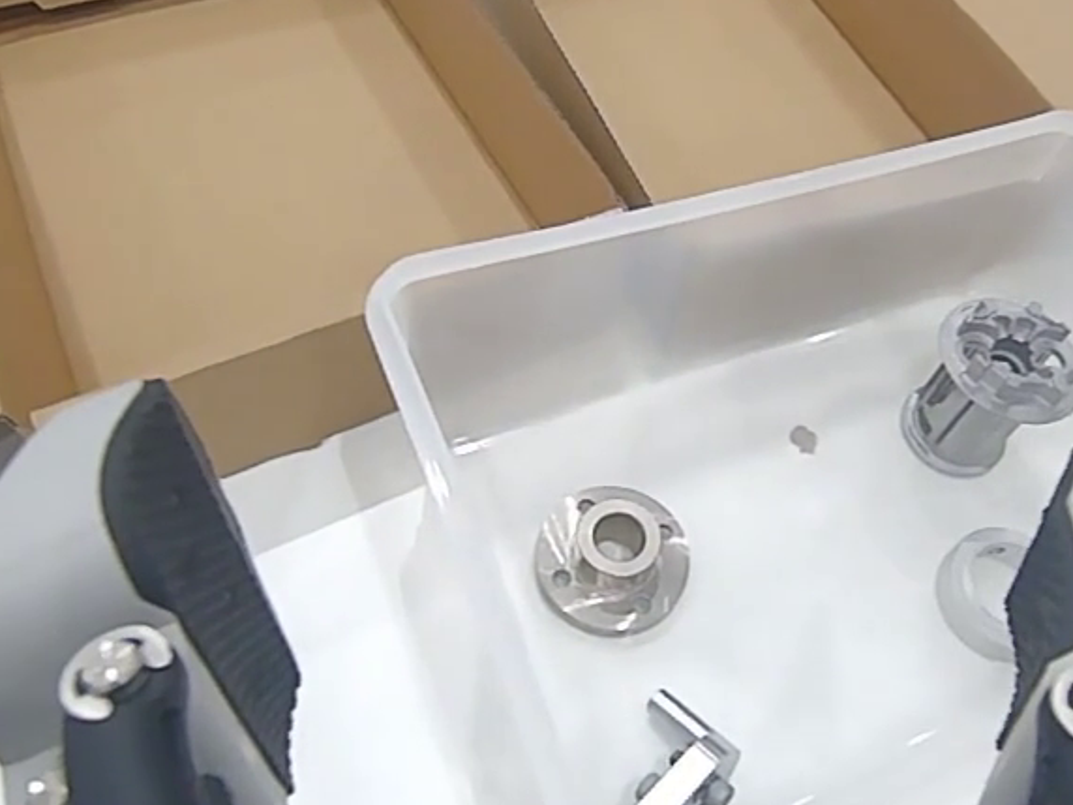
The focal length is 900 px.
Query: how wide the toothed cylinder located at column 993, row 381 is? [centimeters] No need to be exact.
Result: 5 centimeters
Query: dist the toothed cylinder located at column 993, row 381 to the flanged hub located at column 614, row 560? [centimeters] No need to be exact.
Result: 16 centimeters
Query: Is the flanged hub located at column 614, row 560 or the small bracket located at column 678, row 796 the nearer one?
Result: the small bracket
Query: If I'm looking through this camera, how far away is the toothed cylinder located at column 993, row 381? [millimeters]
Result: 336 millimeters
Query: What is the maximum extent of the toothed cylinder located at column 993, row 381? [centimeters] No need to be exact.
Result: 8 centimeters
